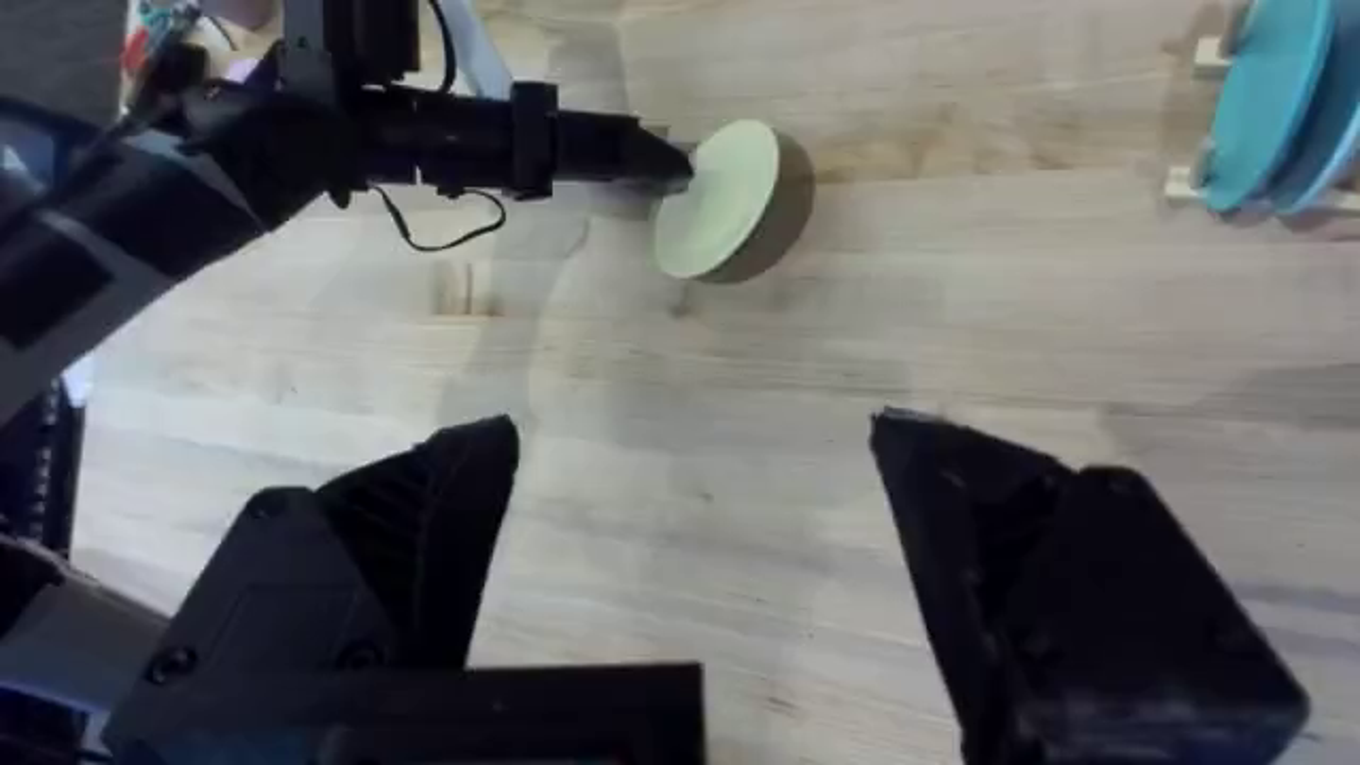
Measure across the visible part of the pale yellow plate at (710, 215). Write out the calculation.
Physical size ≈ 11.4 cm
Opposite edges: (669, 272), (768, 126)
Size in pixels = √((768 − 669)² + (272 − 126)²) = 176 px
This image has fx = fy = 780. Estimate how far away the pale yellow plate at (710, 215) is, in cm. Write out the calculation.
Distance = focal length × physical size ÷ size in pixels = 780 × 11.4 ÷ 176 = 50.5 cm
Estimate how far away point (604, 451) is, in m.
0.572
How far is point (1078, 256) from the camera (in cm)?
43.3
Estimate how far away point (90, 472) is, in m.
0.904
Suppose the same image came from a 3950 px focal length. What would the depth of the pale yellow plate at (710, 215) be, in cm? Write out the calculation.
Distance = focal length × physical size ÷ size in pixels = 3950 × 11.4 ÷ 176 = 255.9 cm
